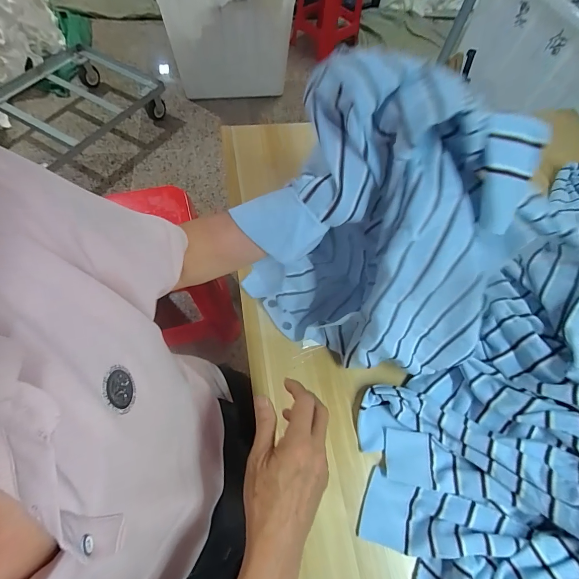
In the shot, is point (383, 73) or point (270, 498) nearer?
point (270, 498)

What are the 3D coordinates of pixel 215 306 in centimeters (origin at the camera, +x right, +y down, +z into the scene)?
(-24.9, 5.9, 108.4)

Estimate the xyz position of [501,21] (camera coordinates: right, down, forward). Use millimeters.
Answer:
(696, -878, 1055)

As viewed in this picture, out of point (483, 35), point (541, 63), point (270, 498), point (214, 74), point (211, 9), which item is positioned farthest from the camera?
point (214, 74)

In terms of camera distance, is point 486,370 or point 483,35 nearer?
point 486,370

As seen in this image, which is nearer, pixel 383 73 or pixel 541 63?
pixel 383 73

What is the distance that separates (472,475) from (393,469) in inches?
4.05

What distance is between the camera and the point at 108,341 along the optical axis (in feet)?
0.809

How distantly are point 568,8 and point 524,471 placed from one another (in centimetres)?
126.2

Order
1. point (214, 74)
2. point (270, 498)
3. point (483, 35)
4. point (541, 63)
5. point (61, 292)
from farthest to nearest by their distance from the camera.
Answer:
point (214, 74), point (483, 35), point (541, 63), point (270, 498), point (61, 292)

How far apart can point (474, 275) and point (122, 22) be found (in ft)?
9.247

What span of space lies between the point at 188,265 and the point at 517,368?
48.2cm

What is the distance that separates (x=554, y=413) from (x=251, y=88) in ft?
6.363

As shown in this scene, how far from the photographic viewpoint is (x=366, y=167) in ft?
1.185

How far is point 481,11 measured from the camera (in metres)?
1.083

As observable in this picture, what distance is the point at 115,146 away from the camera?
1686mm

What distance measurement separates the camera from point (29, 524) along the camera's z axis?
6.77 inches

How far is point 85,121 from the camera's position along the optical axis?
1777mm

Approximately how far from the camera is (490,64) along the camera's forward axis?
1.124 metres

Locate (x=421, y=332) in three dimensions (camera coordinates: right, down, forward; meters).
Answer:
(0.190, 0.062, 0.463)

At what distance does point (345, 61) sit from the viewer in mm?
343

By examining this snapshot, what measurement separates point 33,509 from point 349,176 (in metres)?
0.371

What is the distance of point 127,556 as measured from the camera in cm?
24.7
